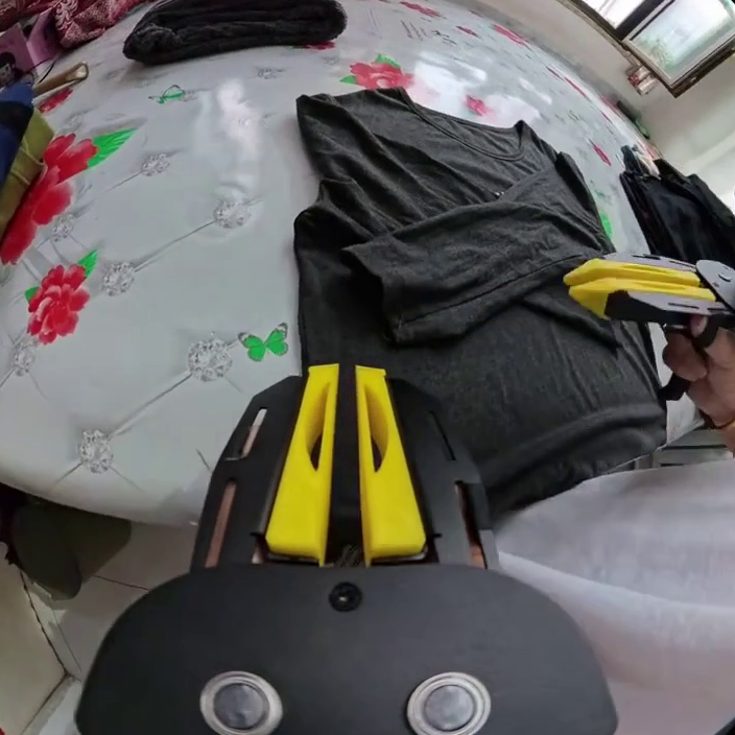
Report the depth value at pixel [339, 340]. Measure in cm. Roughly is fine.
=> 24 cm
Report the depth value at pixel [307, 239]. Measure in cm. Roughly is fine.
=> 25 cm
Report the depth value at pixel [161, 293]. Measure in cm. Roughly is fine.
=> 21 cm
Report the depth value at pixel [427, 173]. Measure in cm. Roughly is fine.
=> 31 cm
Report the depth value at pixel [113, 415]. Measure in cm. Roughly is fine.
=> 18 cm
